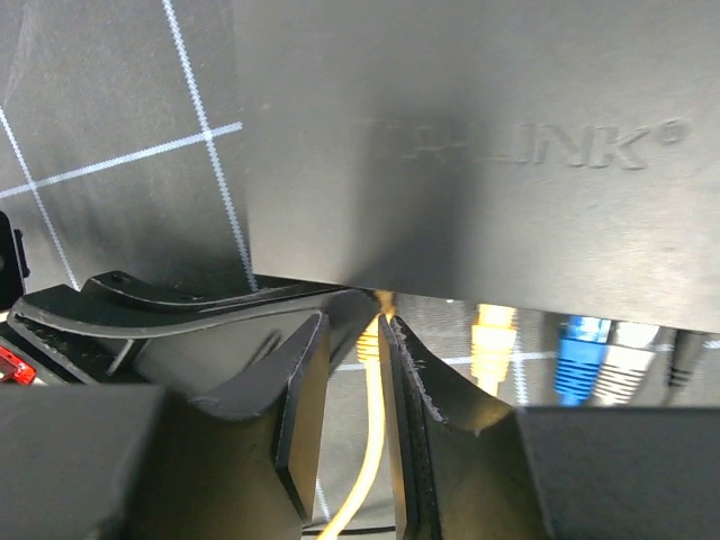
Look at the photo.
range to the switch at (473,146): 12.3cm
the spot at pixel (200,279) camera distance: 20.0cm
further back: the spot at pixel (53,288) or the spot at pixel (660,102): the spot at pixel (53,288)
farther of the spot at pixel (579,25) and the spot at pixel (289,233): the spot at pixel (289,233)
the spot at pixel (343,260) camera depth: 14.8cm
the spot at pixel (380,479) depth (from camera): 21.1cm
